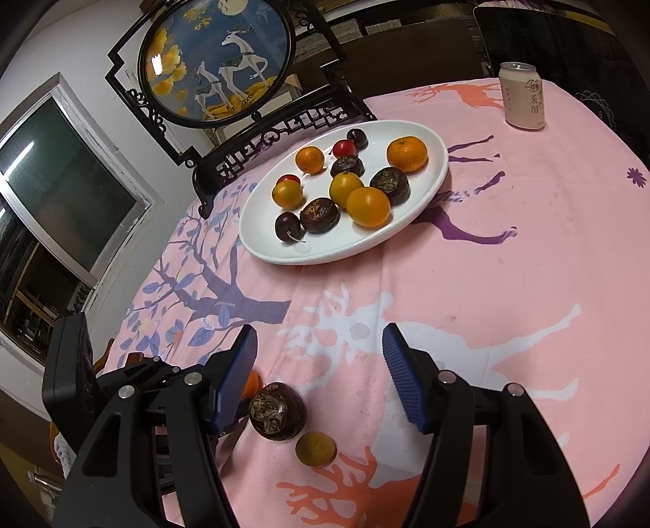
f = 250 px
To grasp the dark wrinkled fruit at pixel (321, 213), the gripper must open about 0.038 metres.
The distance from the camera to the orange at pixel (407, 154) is 0.227 metres.
